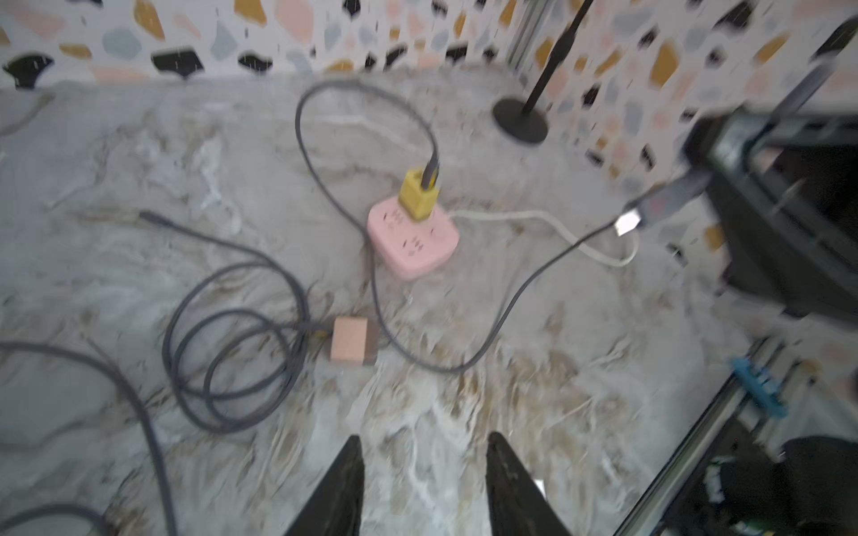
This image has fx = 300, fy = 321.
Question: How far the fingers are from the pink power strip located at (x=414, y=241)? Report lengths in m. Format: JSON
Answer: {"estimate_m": 0.28}

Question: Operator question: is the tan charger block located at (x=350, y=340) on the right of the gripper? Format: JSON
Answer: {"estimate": false}

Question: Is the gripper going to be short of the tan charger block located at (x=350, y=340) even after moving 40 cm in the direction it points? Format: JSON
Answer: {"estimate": false}

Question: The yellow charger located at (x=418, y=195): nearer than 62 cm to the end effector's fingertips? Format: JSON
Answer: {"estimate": true}

